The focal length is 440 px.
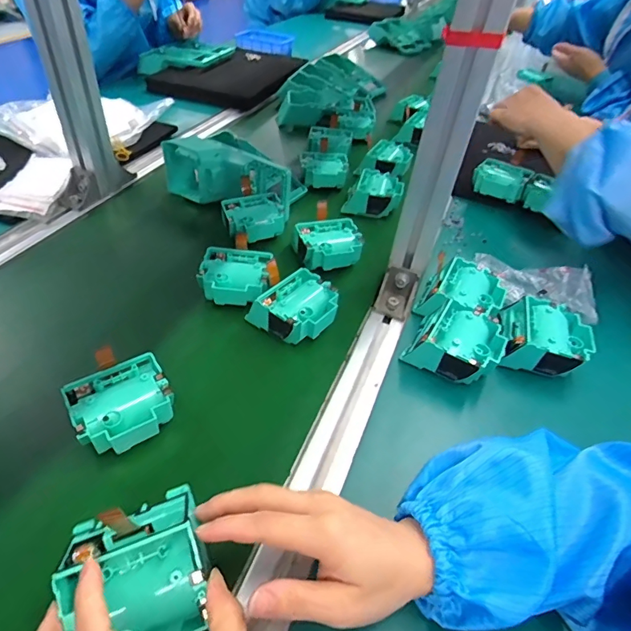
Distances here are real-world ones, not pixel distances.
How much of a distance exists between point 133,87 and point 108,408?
0.844m

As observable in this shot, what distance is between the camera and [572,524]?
0.280 m

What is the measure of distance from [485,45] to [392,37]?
130.7 cm

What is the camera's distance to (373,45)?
4.833 ft

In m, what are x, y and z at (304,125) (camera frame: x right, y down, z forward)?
(-0.023, -0.372, 0.853)

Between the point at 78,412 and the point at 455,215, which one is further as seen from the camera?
the point at 455,215

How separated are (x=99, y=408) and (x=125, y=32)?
921 mm

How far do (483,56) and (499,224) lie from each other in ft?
1.109

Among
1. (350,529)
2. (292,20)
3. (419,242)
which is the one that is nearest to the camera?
(350,529)

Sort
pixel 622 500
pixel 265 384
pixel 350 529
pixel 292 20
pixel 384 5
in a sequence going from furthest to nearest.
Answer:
pixel 384 5, pixel 292 20, pixel 265 384, pixel 622 500, pixel 350 529

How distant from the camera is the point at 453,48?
0.340 metres

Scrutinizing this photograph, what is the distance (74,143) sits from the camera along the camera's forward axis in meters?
0.560

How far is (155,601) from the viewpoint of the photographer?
23.6cm

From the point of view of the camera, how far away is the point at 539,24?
1420mm

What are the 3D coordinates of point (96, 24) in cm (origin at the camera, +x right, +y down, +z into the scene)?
(-44.5, -59.2, 86.4)

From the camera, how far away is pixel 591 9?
4.176ft

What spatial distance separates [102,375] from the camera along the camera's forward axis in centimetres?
35.4

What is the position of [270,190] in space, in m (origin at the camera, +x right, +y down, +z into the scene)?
(-0.062, -0.170, 0.592)

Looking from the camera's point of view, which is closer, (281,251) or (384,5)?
(281,251)

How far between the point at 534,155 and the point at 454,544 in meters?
0.592

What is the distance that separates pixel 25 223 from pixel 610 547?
2.145 ft

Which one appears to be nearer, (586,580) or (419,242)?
(586,580)

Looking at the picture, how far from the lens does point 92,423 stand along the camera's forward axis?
0.325 metres
